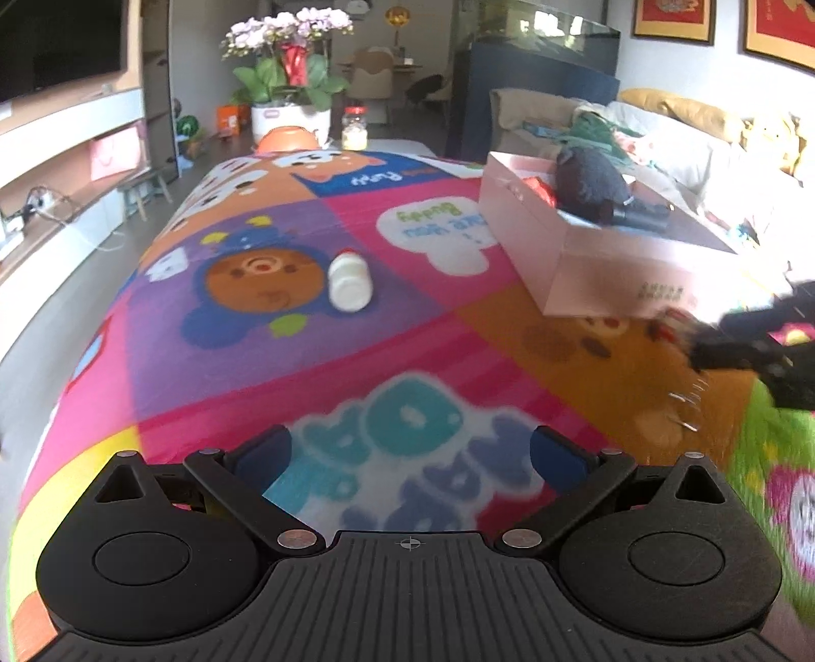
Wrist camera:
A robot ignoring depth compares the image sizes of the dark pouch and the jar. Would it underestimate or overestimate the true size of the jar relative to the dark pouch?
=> Underestimate.
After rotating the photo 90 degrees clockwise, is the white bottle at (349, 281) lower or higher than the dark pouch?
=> Higher.
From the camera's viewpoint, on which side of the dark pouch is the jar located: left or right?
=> Left.
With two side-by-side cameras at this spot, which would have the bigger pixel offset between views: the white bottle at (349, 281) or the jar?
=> The white bottle.
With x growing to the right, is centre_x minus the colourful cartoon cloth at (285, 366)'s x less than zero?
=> No.
